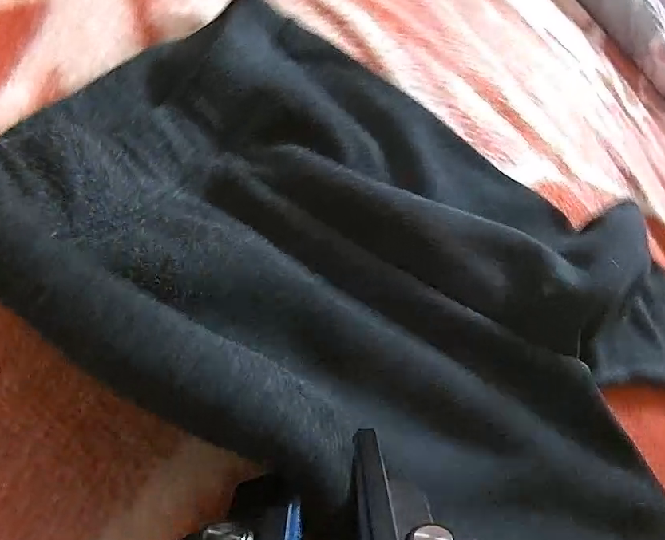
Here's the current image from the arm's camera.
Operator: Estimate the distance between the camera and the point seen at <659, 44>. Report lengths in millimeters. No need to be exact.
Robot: About 788 mm.
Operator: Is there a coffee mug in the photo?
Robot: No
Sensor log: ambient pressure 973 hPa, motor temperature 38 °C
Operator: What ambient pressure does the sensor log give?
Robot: The ambient pressure is 973 hPa.
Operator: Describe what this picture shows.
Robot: A rumpled piece of black cloth lies on a fuzzy orange-and-cream blanket, with the tips of a dark gripper at the bottom edge.
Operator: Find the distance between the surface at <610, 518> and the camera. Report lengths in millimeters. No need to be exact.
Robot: About 201 mm.
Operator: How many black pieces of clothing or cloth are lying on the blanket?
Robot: Just one
